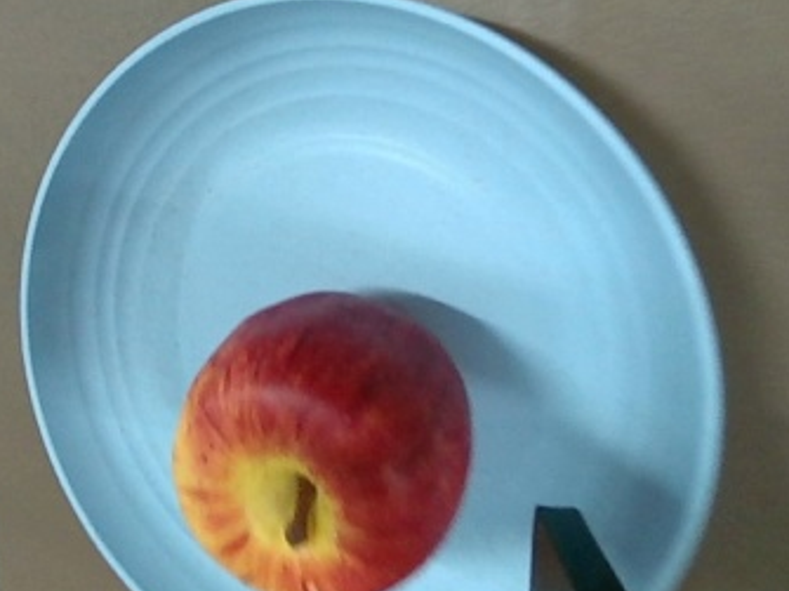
Tell me the along-axis distance from the gripper's tips to the blue plate located at (269, 180). (Unit: inches) No need to be exact. Say it as you would aloud. Answer: four inches
How far does the apple located at (321, 443) lie from the point of view of this shot in inches? No need to be exact. Say it as you would aloud. Answer: eight inches
Which vertical way does the arm shift, in its camera's picture, to aim straight at the blue plate located at (269, 180)? Answer: up
From the wrist camera view, is the apple located at (321, 443) on the gripper's left side? Answer: nope
